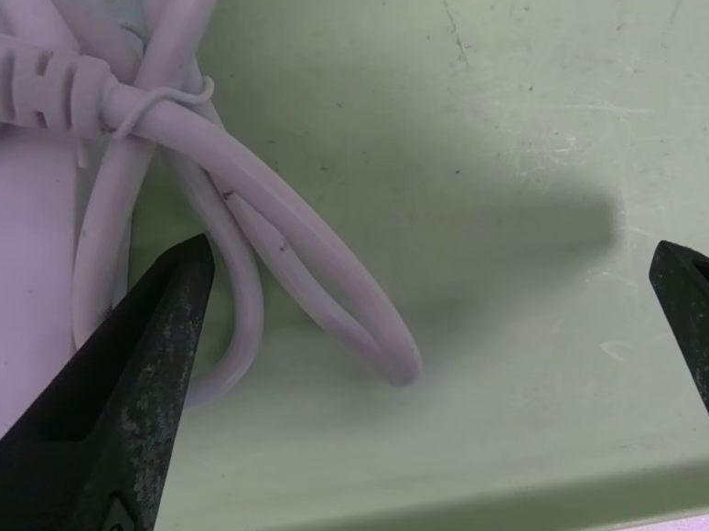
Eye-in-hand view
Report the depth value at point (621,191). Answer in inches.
5.2 inches

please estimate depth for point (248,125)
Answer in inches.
4.9 inches

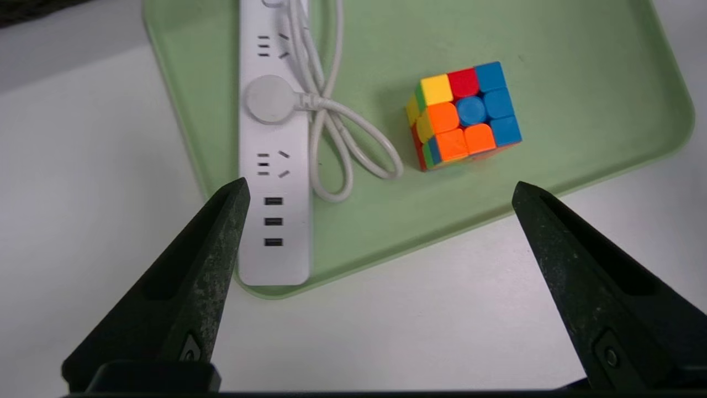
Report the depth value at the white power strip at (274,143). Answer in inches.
9.7 inches

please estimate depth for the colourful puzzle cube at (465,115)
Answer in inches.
8.9 inches

